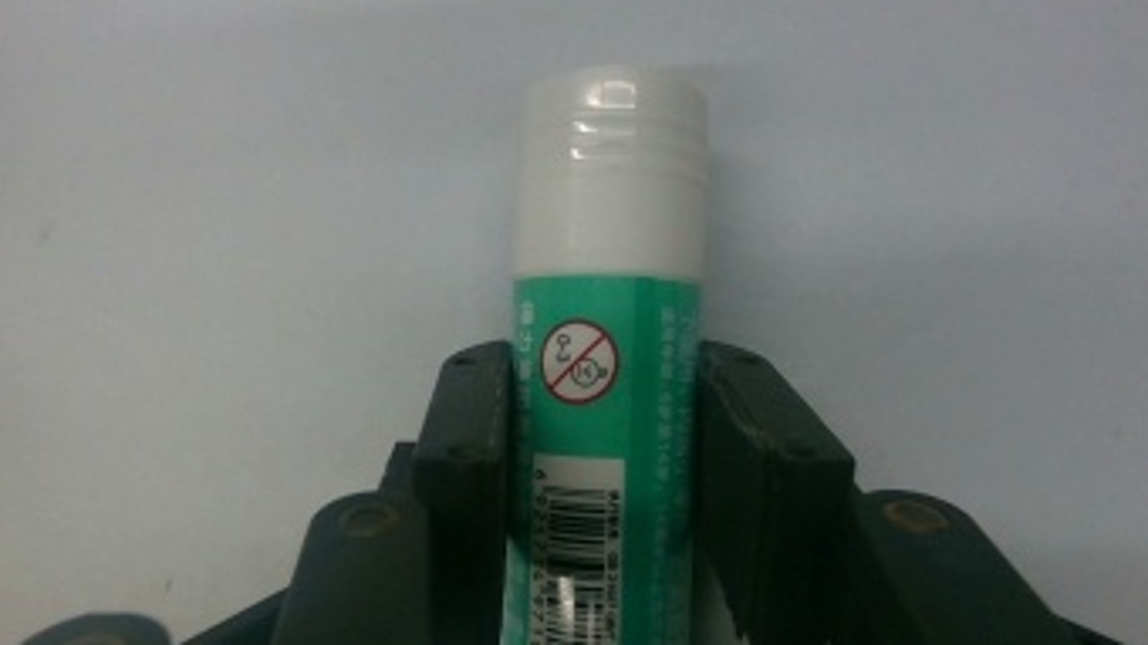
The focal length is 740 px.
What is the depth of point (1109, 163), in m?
0.100
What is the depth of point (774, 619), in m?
0.069
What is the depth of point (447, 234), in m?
0.114
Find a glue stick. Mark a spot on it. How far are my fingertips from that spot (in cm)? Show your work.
Where the fingertips would meet: at (593, 400), depth ≈ 11.2 cm
Glue stick: at (609, 251), depth ≈ 7.3 cm
Ahead = object depth − fingertip depth = 7.3 − 11.2 = -3.9 cm
Right of the fingertips ≈ -0.1 cm
Down from the fingertips ≈ -1.7 cm
Total distance = √(ahead² + right² + down²) = √((-3.9)² + (-0.1)² + (-1.7)²) = 4.3 cm
